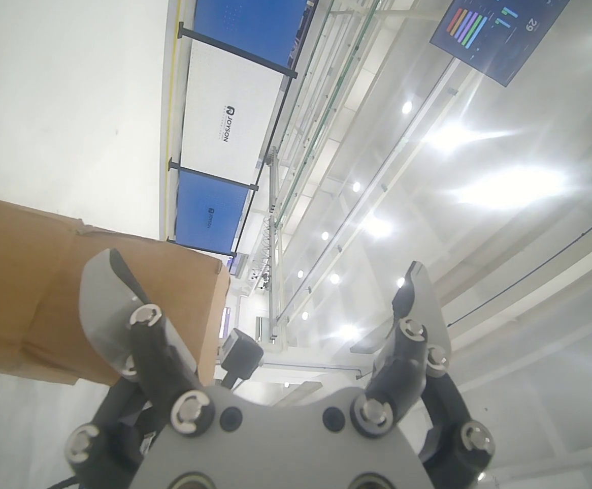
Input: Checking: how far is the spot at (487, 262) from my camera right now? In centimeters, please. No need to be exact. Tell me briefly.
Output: The camera is separated from the spot at (487, 262) by 429 cm.
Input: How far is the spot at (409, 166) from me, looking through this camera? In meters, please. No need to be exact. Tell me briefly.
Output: Looking through the camera, the spot at (409, 166) is about 4.59 m away.
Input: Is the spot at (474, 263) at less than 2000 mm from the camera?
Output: no
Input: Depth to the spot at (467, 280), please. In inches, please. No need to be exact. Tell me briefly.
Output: The distance between the lens and the spot at (467, 280) is 181 in.
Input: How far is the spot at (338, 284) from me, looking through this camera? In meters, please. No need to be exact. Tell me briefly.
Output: The spot at (338, 284) appears at a camera distance of 6.27 m.
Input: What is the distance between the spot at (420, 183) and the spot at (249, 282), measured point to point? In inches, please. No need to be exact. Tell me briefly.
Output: As the crow flies, the spot at (420, 183) to the spot at (249, 282) is 196 in.
